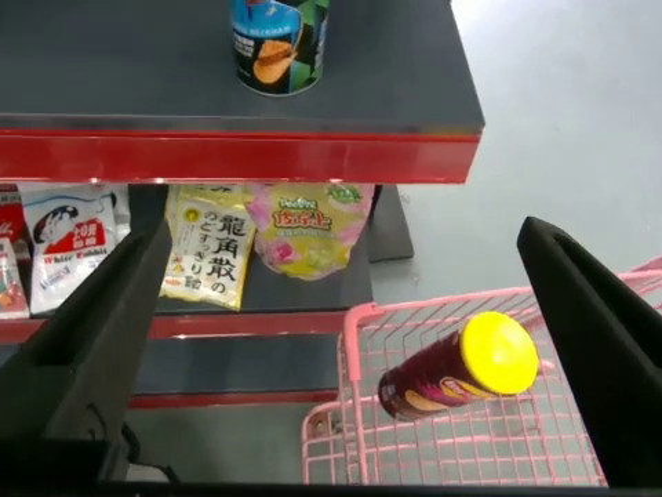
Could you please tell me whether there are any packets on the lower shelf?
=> Yes, there are several packets on the lower shelf.
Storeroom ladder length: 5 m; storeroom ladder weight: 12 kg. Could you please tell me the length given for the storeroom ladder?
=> The storeroom ladder's length is given as 5 m.
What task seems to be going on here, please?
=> It looks like a gripper is being used to move groceries between the store shelves and a shopping cart.
Given the surface at <448, 231> and the surface at <330, 401>, return the one closer to the camera.
=> The surface at <330, 401>
Distance, the surface at <482, 239> to the surface at <248, 80>? Roughly is fine.
=> 1.23m
Which is the closer of the two, the surface at <482, 239> or the surface at <40, 112>?
=> The surface at <40, 112>
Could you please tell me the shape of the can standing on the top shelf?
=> The can on the top shelf is cylindrical.
Is the distance from the camera to the yellow lid at pixel <501, 354> greater than the distance to the surface at <226, 79>? True or false?
=> True
